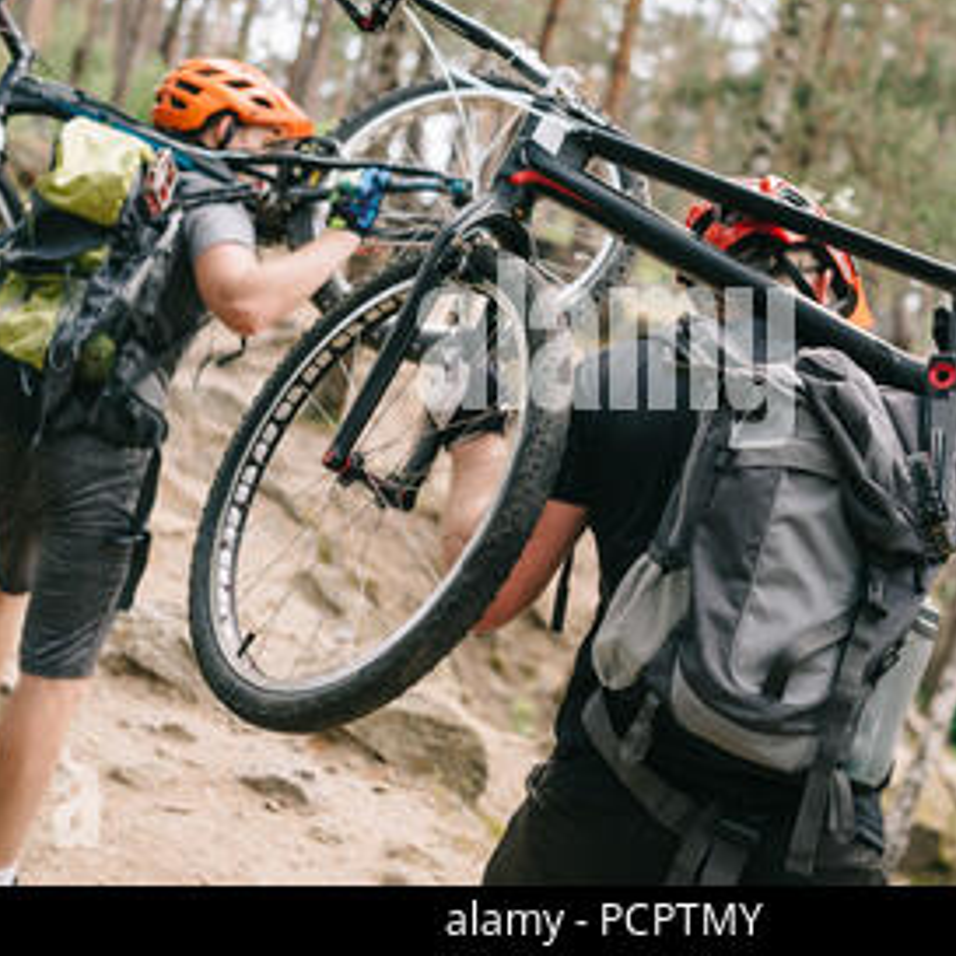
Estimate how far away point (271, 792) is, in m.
4.85
